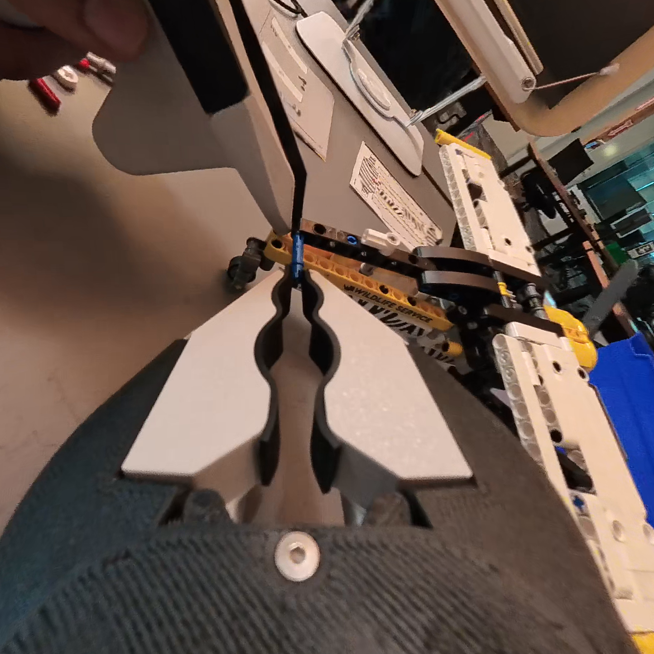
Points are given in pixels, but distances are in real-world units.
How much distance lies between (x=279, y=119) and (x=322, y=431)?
0.394ft

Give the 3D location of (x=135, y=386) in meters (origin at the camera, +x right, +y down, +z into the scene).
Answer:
(-0.043, 0.013, 0.079)

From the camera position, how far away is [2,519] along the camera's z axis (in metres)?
0.095

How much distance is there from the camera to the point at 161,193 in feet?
0.559

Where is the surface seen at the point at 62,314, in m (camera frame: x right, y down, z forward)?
(-0.093, -0.005, 0.121)

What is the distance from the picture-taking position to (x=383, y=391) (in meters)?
0.083

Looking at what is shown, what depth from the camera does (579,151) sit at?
13.615 ft

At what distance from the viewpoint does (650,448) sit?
31.3 cm

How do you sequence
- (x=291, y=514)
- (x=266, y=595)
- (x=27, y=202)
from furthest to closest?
(x=291, y=514) → (x=27, y=202) → (x=266, y=595)

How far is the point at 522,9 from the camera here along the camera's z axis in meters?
0.329

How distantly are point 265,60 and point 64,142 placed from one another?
0.305ft

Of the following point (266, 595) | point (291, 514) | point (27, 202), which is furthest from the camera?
point (291, 514)

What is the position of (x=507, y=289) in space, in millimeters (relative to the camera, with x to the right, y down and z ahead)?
(98, -22, 209)

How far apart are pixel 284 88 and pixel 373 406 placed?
31.1 cm

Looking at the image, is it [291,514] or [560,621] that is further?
[291,514]

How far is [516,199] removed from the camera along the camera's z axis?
15.394 ft

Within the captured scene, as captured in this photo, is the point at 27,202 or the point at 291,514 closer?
the point at 27,202

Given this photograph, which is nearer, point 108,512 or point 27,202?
point 108,512

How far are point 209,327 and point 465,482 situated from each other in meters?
0.069

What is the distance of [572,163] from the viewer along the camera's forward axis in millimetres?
4218

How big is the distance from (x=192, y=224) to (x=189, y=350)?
0.362 feet

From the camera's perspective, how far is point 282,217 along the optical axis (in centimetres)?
14.3
